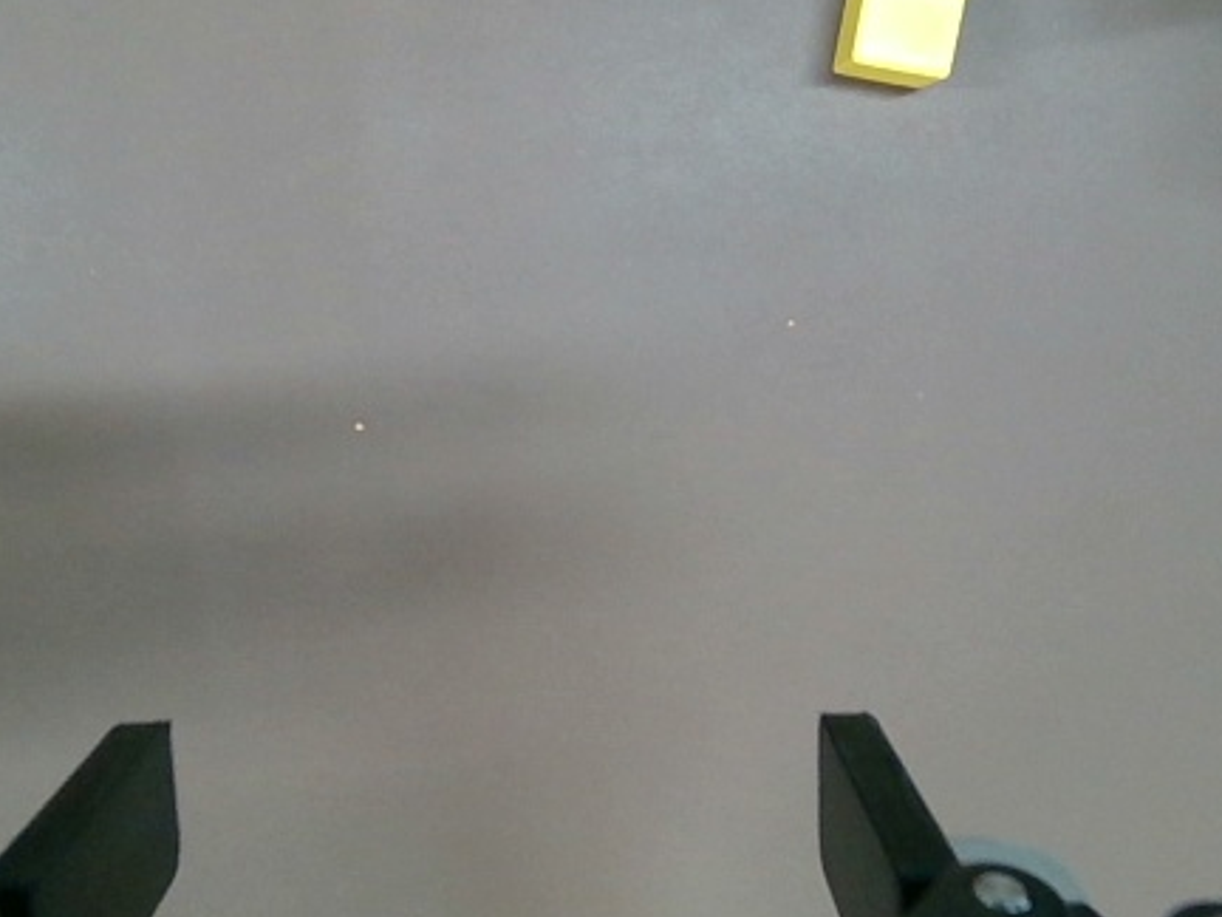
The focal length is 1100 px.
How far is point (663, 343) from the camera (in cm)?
60.0
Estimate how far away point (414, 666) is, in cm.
62.8
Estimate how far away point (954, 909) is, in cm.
10.4
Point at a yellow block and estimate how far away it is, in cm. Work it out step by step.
Pixel: (903, 26)
Edges: (841, 16), (958, 37)
Apparent size = √((958 - 841)² + (37 - 16)²) = 119 px
True size ≈ 5.7 cm
Distance from the camera = focal length × true size / apparent size = 1100 × 5.7 / 119 = 52.7 cm
